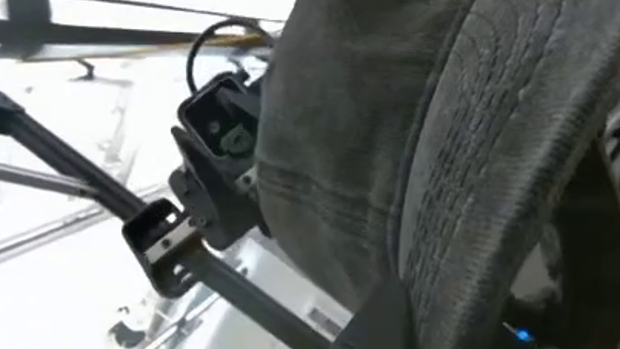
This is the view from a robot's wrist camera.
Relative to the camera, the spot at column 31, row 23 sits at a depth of 1444 mm.
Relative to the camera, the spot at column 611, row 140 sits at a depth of 948 mm.
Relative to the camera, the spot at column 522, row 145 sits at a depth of 75 mm.
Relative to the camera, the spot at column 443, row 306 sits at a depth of 77 mm.
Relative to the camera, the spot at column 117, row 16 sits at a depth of 1699 mm.
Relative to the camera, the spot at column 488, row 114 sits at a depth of 86 mm.
